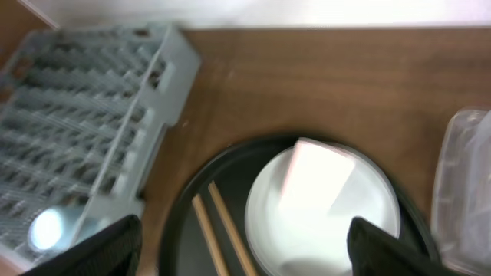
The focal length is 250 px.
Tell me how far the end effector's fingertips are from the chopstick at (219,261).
approx. 299 mm

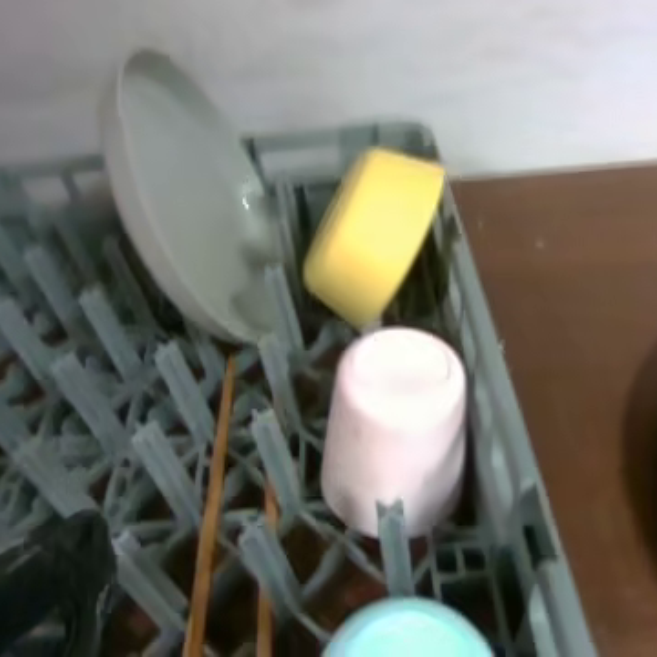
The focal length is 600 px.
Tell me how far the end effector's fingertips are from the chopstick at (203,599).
approx. 225 mm

